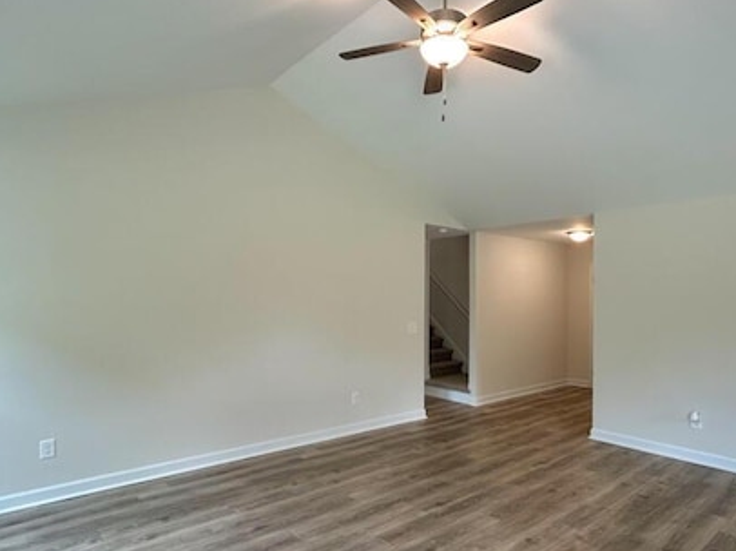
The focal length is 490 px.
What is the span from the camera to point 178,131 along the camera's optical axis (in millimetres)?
4236

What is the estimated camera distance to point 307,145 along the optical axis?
4.98m

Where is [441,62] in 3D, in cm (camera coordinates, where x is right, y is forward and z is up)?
(39, 256, 111)

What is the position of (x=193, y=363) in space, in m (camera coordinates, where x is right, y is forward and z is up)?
(-1.49, 4.26, -0.77)

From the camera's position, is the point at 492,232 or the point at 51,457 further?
the point at 492,232

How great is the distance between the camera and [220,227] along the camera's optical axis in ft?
14.6

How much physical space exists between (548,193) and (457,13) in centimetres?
290

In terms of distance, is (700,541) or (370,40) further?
(370,40)

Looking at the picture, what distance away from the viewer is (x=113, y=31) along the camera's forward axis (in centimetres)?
275

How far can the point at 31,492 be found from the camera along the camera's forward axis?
357 centimetres

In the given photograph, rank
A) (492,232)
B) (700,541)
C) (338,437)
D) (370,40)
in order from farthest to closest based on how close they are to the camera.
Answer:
(492,232), (338,437), (370,40), (700,541)

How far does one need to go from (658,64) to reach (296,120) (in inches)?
125

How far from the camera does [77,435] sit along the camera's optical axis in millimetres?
3753

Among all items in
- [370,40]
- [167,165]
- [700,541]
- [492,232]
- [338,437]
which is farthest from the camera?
[492,232]

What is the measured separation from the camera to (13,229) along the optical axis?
357 centimetres

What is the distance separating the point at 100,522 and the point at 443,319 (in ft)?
19.3

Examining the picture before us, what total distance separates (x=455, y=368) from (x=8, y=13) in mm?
6941

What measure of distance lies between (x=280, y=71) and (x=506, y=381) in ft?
16.4

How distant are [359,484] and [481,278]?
351 cm

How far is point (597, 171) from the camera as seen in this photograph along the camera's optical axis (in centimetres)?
425

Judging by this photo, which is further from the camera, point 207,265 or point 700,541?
point 207,265

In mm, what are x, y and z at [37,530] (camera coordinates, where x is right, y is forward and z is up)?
(-2119, 3213, -1650)

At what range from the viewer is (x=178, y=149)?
13.9ft
